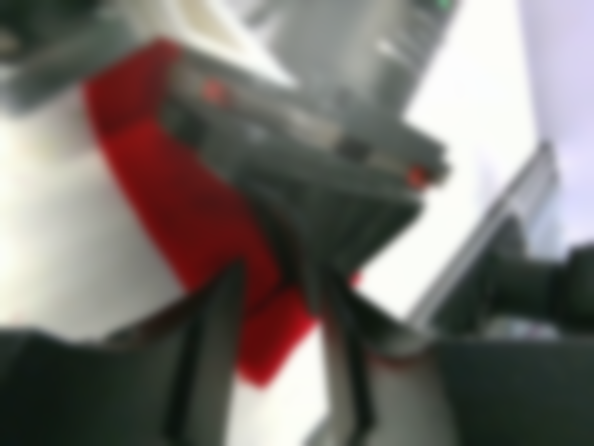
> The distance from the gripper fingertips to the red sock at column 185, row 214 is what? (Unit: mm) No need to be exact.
53 mm
